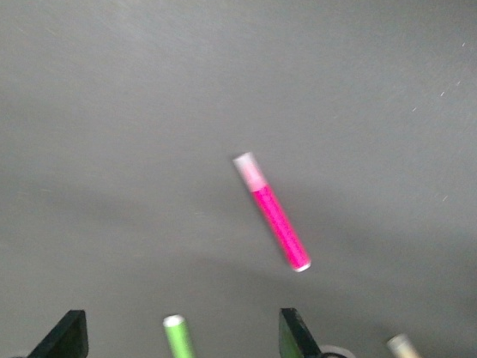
The left-right offset of the pink marker with respect to the end effector is 2.5 inches to the right.
The up/down offset of the pink marker from the tool axis, in the gripper's own frame, is 2.5 inches up.
